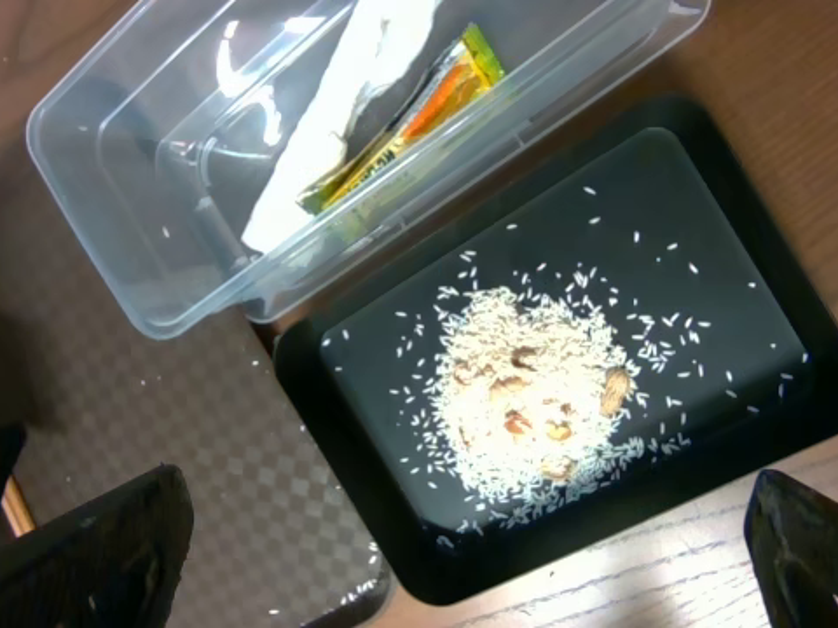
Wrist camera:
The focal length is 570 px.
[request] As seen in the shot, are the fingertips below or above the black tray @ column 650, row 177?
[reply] Below.
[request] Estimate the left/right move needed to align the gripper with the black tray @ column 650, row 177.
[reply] Right: 10.1cm.
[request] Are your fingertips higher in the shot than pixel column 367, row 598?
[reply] Yes.
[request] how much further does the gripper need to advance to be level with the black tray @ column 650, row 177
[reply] About 23.7cm.
